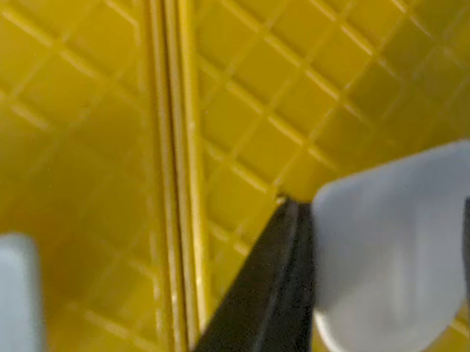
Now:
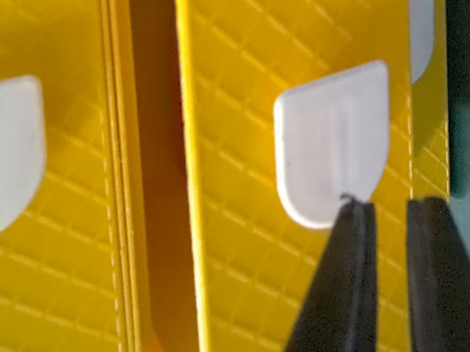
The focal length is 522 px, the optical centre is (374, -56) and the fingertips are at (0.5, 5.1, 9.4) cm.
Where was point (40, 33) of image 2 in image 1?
[51, 146]
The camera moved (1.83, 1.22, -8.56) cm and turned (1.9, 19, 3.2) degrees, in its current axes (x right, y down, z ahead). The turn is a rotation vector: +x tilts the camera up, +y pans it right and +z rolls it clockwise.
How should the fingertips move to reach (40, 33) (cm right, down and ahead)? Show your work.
Match in image 1: (51, 146)
Lens distortion: small
Corrected for the turn = (51, 146) rotated by (-1.9, -19, -3.2) degrees = (-255, 270)
Shift in x = -255 - 40 = -295 px
Pixels from centre = -255 - 374 = -629 px
Depth = (focal length * move right - pixels from centre * move ahead) / shift = (522 * 1.83 - (-629) * (-8.56)) / (-295) = (955.26 - 5384.24) / (-295) = -4428.98 / (-295) = 15.0 cm
Right of the camera ≈ -9.6 cm
Down from the camera ≈ 2.4 cm
From the fingertips = (right, down, depth) - fingertips = (-9.6, 2.4, 15.0) - (0.5, 5.1, 9.4) = (-10.1, -2.7, 5.6) cm
Between the fingers? no
